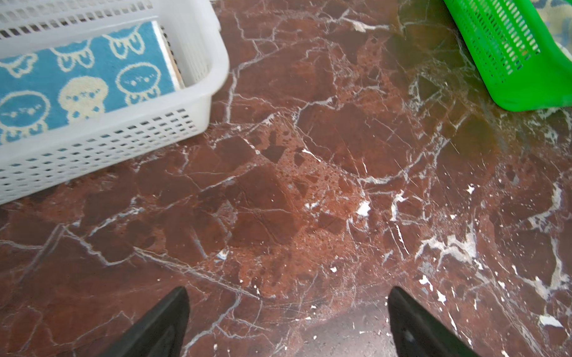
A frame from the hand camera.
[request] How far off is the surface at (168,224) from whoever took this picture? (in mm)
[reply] It's roughly 234 millimeters from the lens.
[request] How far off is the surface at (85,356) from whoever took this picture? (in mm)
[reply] It's roughly 193 millimeters from the lens.
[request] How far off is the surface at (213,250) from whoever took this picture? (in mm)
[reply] It's roughly 230 millimeters from the lens.
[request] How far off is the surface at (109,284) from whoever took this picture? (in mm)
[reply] It's roughly 212 millimeters from the lens.
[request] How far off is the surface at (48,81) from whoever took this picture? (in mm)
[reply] It's roughly 247 millimeters from the lens.
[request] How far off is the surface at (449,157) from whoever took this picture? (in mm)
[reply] It's roughly 295 millimeters from the lens.
